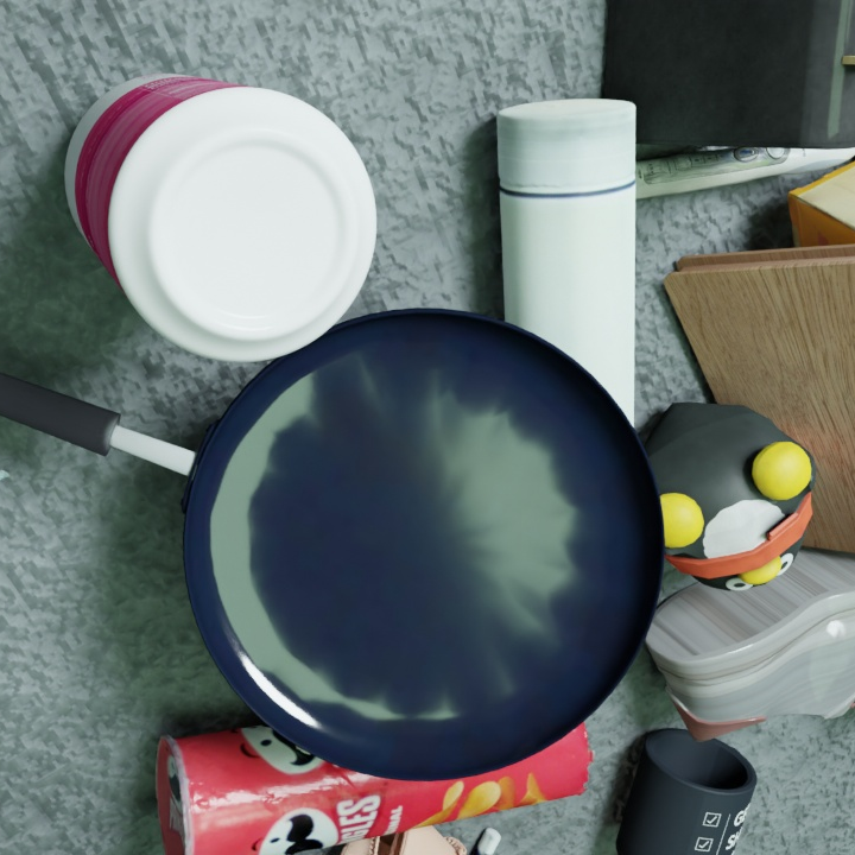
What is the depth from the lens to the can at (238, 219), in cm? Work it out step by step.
Edge pixels: (71, 217), (376, 217)
Physical size parallel to the image plane: about 11.5 cm
Size in pixels = 376 - 71 = 305 px
Focal length: about 1090 px
Depth = focal length * physical size / size in pixels = 1090 * 11.5 / 305 = 41.1 cm
